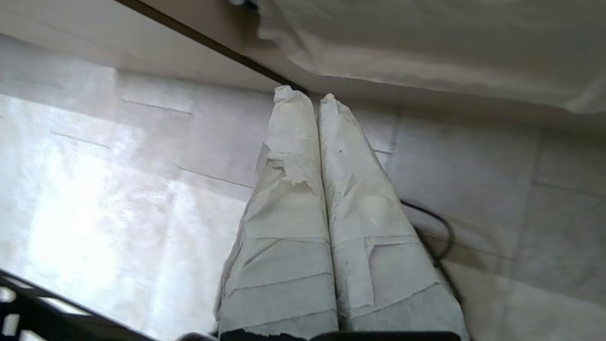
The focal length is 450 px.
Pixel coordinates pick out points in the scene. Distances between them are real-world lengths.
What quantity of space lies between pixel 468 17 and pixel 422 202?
60.6cm

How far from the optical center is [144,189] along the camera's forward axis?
60.68 inches

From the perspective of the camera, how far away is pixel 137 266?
61.62 inches

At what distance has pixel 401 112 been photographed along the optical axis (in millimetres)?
1188

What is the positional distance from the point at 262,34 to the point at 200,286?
2.941 feet

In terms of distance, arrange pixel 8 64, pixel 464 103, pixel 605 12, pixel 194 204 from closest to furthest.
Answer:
pixel 605 12 → pixel 464 103 → pixel 194 204 → pixel 8 64

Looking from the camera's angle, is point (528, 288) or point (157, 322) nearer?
point (528, 288)

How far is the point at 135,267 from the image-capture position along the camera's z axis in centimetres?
156.9

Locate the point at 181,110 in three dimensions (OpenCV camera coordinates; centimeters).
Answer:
(-40.6, -20.2, 148.5)

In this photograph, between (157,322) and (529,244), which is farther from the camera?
(157,322)

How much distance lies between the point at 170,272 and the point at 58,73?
0.91 metres

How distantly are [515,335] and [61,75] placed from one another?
1728mm

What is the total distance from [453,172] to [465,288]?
0.918ft

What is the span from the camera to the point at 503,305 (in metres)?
1.11

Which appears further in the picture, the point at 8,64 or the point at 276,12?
the point at 8,64

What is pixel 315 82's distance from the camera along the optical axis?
3.340 feet

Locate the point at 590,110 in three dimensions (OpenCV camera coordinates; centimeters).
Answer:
(42.1, -8.9, 68.2)

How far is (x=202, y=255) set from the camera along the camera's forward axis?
1.45 meters

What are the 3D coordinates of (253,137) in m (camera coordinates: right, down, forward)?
(-0.148, -0.101, 1.351)

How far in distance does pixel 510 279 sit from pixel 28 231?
176.6 cm

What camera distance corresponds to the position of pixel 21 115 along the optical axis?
5.963ft

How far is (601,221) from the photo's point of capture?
1017mm

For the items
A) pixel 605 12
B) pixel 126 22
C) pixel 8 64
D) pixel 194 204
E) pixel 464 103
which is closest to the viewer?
pixel 605 12
